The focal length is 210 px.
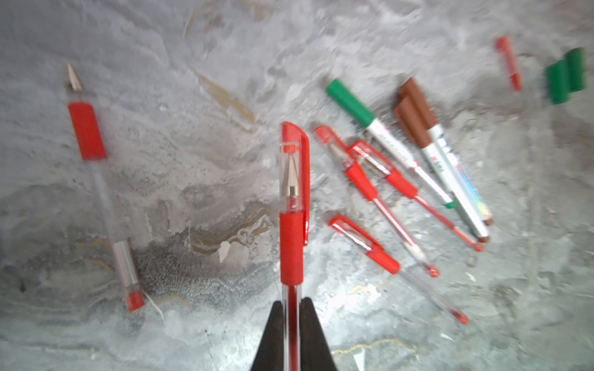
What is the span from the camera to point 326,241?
0.517 feet

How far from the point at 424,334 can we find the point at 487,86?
225mm

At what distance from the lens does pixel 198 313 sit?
13.1 centimetres

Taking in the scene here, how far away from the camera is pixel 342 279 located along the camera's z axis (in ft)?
0.52

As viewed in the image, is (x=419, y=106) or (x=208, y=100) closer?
(x=208, y=100)

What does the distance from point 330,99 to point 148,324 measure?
188mm

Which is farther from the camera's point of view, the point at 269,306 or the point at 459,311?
the point at 459,311

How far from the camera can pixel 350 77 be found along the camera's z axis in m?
0.17

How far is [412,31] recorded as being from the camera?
0.628 ft

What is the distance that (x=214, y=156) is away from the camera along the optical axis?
140 millimetres

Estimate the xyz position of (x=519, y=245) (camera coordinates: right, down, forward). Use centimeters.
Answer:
(22.2, 5.6, 21.3)

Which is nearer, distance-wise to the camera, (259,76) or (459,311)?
(259,76)

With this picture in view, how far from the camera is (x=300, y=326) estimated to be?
77 mm

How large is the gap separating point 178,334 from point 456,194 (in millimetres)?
232

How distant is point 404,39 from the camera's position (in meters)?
0.19

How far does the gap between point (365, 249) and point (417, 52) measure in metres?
0.17

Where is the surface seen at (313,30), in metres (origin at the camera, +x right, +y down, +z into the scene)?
(0.013, -0.112, 0.165)

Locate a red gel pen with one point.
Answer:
[292, 251]
